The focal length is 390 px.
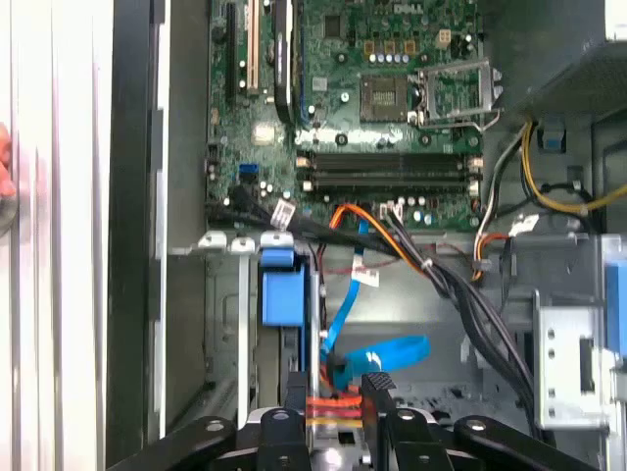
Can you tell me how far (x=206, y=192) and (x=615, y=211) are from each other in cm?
34.8

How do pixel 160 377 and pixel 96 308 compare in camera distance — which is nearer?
pixel 160 377

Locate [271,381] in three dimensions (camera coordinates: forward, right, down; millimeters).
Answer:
(214, -22, 78)

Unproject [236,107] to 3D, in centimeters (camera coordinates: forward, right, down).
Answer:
(35.4, -6.8, -12.1)

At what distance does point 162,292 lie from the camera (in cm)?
19.7

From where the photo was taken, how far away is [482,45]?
1.142ft

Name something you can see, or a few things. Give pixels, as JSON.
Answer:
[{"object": "blue data cable", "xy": [377, 356]}]

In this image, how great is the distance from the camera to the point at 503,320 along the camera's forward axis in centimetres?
25.6

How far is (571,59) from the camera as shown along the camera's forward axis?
239 millimetres

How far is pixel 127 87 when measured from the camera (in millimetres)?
196

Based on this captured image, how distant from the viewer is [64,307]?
37.0cm

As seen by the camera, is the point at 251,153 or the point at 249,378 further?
the point at 251,153

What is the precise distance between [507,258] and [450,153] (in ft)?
0.357

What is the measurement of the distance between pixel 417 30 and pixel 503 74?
0.088 meters

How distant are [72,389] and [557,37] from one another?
0.489 metres

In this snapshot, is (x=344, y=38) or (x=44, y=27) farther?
(x=44, y=27)

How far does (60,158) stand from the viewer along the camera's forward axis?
0.374 metres

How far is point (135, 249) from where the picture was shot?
193 millimetres
